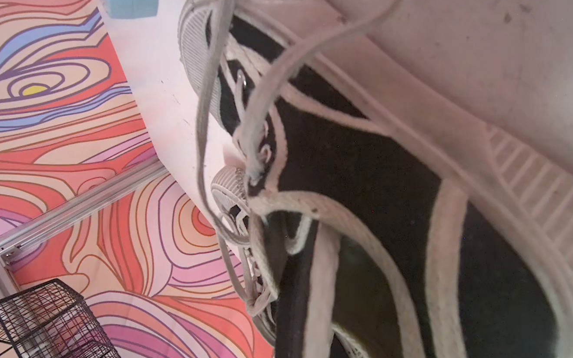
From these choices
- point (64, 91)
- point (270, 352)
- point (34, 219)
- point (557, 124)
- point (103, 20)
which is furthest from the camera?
point (34, 219)

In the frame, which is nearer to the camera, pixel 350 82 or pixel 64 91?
pixel 350 82

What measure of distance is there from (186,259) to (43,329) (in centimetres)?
26.9

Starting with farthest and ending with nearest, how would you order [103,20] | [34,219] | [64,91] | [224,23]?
[34,219]
[64,91]
[103,20]
[224,23]

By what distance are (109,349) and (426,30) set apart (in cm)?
69.2

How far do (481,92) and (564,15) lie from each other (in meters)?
0.03

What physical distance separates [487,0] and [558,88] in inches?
1.33

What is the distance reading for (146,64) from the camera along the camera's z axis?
1.402 feet

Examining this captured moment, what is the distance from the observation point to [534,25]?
0.09m

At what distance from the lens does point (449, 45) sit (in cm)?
10.7

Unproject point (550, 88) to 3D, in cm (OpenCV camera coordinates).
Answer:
(8.4, -2.7, 8.8)

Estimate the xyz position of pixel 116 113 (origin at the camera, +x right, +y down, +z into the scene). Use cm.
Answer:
(-33.8, -11.8, 64.2)

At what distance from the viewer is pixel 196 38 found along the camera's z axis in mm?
190

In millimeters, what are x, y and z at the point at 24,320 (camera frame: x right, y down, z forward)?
(-477, 246, 561)

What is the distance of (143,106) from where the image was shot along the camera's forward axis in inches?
22.68

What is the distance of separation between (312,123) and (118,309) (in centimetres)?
69.1

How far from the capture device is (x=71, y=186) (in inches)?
27.46

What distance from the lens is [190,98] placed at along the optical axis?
1.183ft

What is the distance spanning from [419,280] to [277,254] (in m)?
0.07

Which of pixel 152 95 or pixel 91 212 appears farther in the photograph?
pixel 91 212

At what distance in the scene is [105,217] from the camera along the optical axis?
725mm

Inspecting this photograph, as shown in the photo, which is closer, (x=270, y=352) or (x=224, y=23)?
(x=224, y=23)

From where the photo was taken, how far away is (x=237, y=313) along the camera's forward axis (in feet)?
2.11
